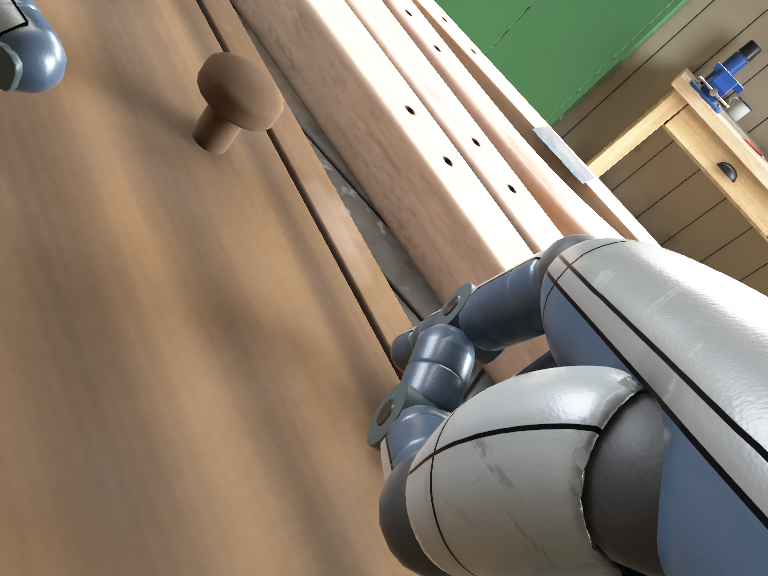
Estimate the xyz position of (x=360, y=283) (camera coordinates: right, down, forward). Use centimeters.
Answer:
(-0.9, -0.2, 24.5)

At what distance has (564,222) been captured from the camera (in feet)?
2.582

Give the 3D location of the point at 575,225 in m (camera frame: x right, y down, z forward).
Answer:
(0.231, -0.075, 0.786)

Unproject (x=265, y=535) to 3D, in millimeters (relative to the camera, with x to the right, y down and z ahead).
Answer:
(-29, 60, 158)

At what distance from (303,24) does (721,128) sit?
8.032ft

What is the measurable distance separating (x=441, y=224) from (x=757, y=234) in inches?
126.32

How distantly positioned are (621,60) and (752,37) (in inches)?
24.58

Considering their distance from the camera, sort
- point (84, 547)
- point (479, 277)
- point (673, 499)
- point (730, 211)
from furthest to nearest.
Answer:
1. point (730, 211)
2. point (479, 277)
3. point (84, 547)
4. point (673, 499)

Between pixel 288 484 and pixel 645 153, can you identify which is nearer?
pixel 288 484

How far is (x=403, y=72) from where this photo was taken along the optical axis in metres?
0.708

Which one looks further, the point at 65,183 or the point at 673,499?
the point at 65,183

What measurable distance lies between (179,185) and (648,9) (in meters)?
2.992

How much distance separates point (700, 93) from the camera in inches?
102.14

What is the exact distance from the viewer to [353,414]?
20.2cm

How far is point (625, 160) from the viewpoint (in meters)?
3.391

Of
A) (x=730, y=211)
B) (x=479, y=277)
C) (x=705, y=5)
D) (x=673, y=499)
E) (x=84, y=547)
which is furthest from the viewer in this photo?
(x=730, y=211)

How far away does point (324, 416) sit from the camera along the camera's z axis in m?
0.194

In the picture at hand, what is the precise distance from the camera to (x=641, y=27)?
108.57 inches

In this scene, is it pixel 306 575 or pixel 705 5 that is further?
pixel 705 5

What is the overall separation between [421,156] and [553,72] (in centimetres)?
261.8

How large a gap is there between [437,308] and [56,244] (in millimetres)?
461

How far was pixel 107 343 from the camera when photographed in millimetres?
162

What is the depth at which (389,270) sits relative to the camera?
0.595 meters
